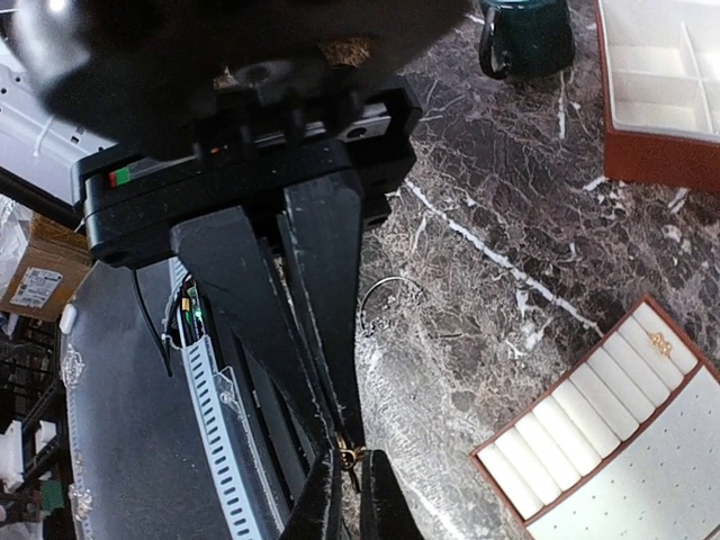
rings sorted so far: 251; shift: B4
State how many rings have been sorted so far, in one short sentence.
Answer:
So far, 251 rings have been sorted.
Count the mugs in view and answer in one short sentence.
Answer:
There is one mug in view.
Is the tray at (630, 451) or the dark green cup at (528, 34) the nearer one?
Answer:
Should be the tray.
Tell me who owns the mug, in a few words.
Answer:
Can't tell from the photo.
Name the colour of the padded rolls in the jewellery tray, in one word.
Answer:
White
